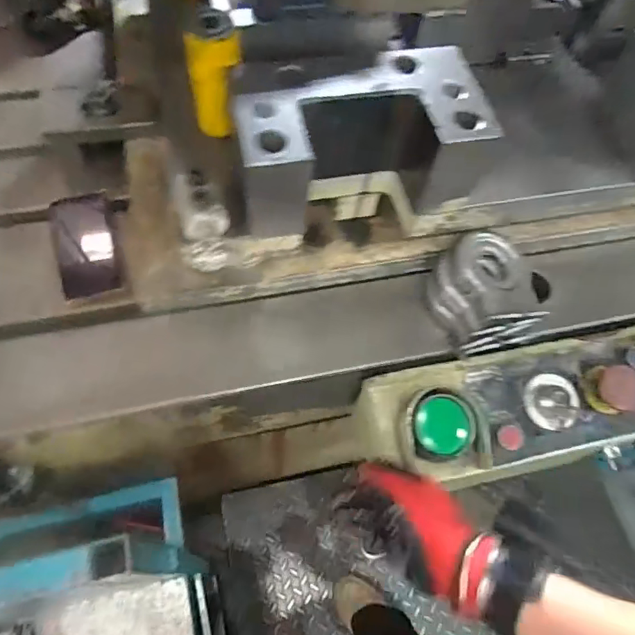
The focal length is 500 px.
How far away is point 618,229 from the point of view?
0.691 m

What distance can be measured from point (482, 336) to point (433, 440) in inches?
5.93

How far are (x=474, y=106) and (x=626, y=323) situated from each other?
0.374 m

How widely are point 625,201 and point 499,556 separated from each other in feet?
1.604

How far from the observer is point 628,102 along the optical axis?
57.5 cm

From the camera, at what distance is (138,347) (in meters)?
0.598

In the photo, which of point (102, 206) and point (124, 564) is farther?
point (102, 206)

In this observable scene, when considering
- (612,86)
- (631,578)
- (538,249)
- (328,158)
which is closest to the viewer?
(328,158)

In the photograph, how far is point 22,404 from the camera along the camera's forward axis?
56.3 cm

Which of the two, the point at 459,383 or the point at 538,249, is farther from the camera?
the point at 538,249

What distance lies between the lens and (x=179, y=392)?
61.6 centimetres

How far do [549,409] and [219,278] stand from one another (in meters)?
0.423

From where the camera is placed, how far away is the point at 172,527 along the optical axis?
0.877 meters

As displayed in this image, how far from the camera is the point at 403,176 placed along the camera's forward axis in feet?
1.869

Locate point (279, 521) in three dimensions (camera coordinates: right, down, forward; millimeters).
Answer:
(-94, 498, 1226)

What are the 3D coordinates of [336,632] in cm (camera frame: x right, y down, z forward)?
(4.1, 69.4, 111.0)

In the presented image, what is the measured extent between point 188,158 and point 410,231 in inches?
10.20

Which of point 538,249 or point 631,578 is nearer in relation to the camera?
point 538,249

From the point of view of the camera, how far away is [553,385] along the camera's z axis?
61.8cm

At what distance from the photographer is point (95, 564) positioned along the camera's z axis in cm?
51.7

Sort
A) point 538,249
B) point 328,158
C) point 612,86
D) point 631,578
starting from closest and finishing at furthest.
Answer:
point 328,158
point 612,86
point 538,249
point 631,578

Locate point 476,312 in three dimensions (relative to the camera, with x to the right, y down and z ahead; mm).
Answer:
(179, -6, 571)

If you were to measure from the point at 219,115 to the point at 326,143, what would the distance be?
0.379 feet
